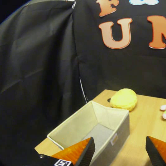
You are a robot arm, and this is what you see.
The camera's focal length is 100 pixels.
[request] Estimate the distance from the camera to the open grey fabric storage box at (92, 126).
[reply] around 45.3 cm
[request] In this picture, how far from the camera is the yellow plush toy at (123, 99)?
[reply] around 50.7 cm
[request] Which lies at a shorter distance from the camera: pixel (146, 87) or the wooden table at (141, 132)?
[reply] the wooden table at (141, 132)
[request] I'd like the distance from the camera to pixel (158, 156).
[reply] around 5.6 cm
[request] Estimate the distance from the camera to pixel (66, 145).
[reply] around 35.1 cm
[request] Depth estimate for pixel (100, 65), please.
[reply] around 95.6 cm
[request] Please report the distance between the lens and pixel (115, 66).
[reply] around 83.7 cm
